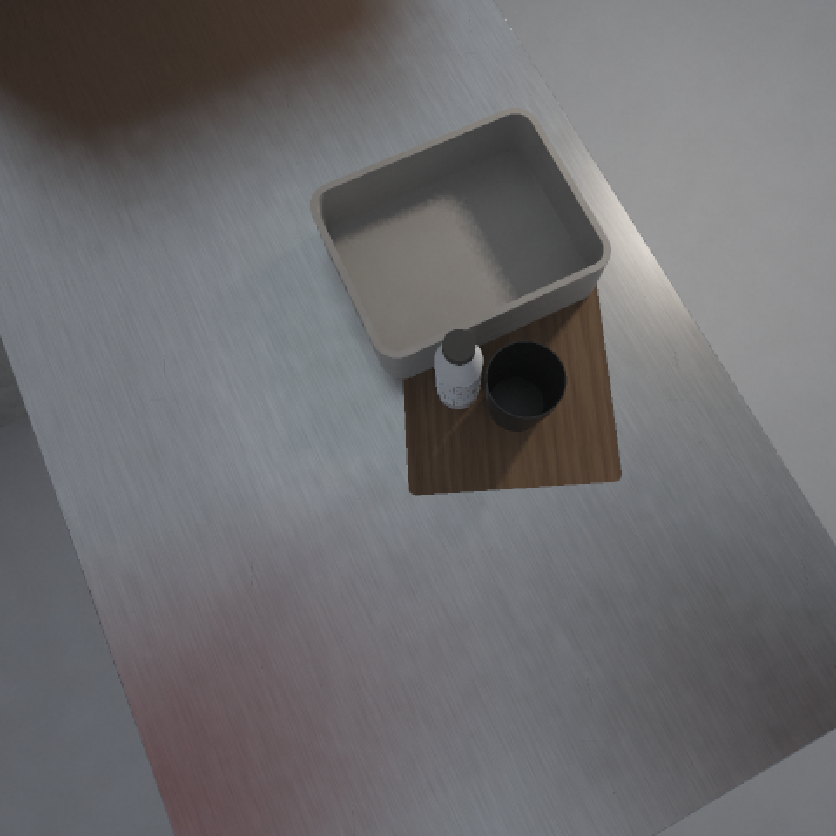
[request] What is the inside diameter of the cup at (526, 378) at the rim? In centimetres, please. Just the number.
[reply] 7.5
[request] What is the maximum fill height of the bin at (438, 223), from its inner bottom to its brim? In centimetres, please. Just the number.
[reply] 6.3
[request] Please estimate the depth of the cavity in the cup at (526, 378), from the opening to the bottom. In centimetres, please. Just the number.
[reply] 9.2
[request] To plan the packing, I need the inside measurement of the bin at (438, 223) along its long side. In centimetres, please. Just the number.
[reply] 25.5
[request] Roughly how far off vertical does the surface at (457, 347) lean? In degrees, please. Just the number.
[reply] 89
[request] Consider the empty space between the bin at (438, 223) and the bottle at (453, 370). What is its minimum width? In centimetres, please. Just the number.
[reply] 1.1
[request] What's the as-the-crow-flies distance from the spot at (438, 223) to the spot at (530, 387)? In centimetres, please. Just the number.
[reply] 22.3
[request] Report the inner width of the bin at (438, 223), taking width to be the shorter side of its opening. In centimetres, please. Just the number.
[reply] 20.0
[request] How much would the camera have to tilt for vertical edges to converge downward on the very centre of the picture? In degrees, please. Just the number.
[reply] 14
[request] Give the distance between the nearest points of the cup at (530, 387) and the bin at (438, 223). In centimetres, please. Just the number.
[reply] 4.0
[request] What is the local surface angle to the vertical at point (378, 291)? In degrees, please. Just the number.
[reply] 90
